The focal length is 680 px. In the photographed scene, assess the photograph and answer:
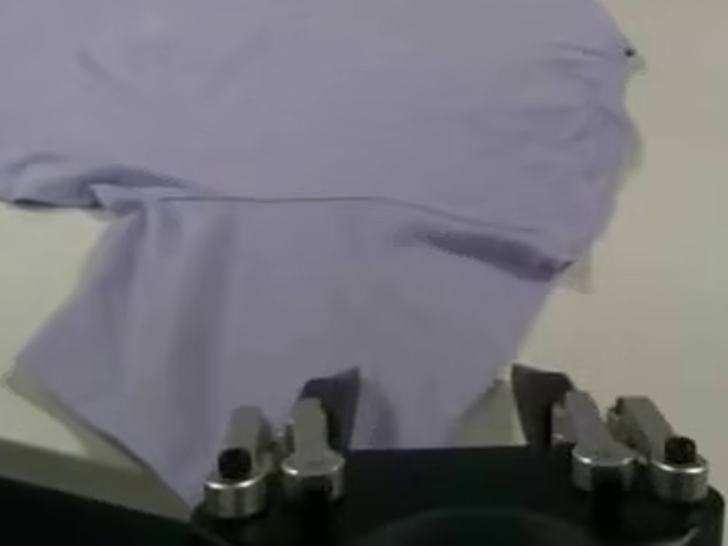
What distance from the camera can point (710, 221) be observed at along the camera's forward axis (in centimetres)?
30.7

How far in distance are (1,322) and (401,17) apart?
0.331 metres

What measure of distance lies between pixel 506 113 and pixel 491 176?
0.067 m

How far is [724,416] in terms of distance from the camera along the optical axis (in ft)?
0.730

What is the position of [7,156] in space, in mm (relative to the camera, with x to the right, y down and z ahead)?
(-161, -53, 336)

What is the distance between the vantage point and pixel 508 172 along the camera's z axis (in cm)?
33.4

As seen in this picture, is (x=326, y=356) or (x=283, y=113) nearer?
(x=326, y=356)

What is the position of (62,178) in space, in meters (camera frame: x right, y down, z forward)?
(-0.131, -0.041, 0.320)

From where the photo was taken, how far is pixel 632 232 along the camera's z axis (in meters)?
0.299

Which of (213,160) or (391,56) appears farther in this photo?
(391,56)

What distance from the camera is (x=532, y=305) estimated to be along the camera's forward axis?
0.264 metres

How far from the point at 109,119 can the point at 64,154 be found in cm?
3.7

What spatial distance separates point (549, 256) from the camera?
284 millimetres

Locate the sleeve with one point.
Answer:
(270, 340)

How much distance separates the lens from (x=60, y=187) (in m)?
0.317

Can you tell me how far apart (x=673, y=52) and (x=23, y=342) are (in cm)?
42.7

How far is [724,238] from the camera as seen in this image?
297 mm

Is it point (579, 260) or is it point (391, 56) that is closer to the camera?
point (579, 260)
